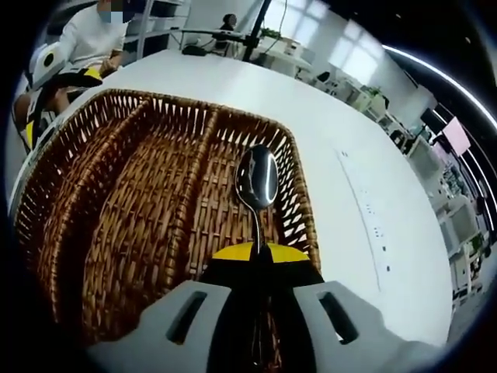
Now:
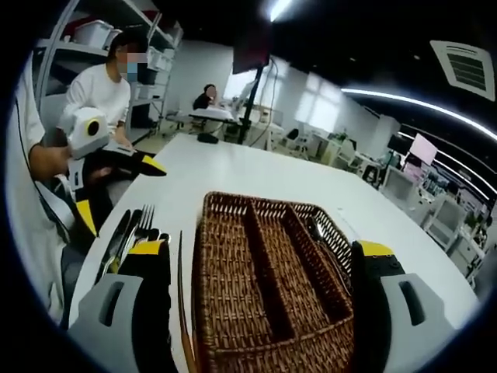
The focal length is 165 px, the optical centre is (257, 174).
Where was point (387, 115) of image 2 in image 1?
[426, 87]
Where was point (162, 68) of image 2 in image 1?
[182, 1]
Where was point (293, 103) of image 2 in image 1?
[327, 46]
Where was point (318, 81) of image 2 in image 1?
[358, 30]
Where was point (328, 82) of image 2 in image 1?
[370, 35]
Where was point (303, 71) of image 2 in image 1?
[342, 16]
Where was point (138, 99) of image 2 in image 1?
[152, 31]
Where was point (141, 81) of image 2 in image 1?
[156, 14]
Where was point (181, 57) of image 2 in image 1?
out of view
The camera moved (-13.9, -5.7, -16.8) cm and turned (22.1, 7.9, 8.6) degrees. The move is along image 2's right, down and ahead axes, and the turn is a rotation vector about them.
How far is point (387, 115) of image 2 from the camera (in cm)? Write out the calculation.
In image 1: (426, 87)
Lens distortion: too large to triangulate
Estimated depth ≈ 383.3 cm
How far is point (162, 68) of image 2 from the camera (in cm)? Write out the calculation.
In image 1: (182, 1)
Lens distortion: too large to triangulate
Estimated depth ≈ 210.2 cm
